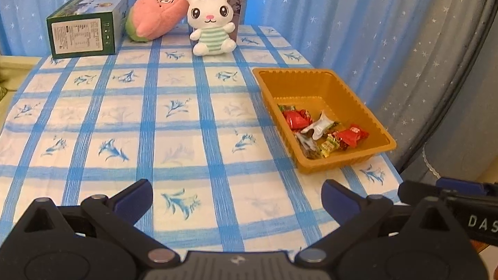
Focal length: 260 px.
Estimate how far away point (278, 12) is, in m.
0.925
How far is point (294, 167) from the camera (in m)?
0.433
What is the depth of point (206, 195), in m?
0.369
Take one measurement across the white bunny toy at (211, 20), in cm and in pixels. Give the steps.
Physical size ≈ 11.1 cm
Edge pixels: (189, 23), (231, 19)
Apparent size = √((231 − 189)² + (23 − 19)²) = 42 px
